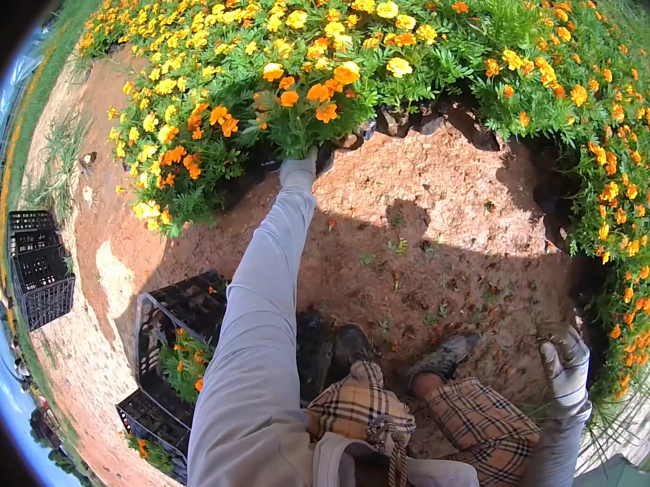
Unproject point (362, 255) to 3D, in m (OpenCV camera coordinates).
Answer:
(0.088, 0.027, 0.590)

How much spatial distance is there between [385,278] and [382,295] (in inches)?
1.80

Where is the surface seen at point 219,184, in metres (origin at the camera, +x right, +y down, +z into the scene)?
(-0.278, -0.153, 0.604)

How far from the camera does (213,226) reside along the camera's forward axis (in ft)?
2.183

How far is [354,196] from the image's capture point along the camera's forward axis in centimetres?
58.8

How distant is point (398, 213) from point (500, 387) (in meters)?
0.660

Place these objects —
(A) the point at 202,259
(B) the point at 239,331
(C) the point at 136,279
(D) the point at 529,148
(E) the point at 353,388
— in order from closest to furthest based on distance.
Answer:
(B) the point at 239,331 < (E) the point at 353,388 < (D) the point at 529,148 < (A) the point at 202,259 < (C) the point at 136,279

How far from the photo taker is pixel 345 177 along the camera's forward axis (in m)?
0.588

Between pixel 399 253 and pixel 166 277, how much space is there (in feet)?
2.486

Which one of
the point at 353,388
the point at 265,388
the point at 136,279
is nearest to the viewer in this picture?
the point at 265,388

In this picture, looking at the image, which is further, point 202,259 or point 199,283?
point 202,259

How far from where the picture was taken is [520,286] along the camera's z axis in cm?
52.6

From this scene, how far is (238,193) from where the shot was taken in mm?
629

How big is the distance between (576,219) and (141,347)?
1.126 meters

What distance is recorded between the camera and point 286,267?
33.3 centimetres

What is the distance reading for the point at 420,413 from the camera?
60.6 centimetres

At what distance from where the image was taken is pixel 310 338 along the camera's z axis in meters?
0.573

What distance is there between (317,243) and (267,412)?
471 millimetres

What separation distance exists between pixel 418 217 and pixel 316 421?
0.479m

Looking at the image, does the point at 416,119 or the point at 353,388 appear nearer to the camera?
the point at 353,388

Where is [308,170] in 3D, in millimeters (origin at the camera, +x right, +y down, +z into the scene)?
(-33, -140, 468)

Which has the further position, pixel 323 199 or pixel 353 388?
pixel 323 199

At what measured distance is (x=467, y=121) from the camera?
509 mm
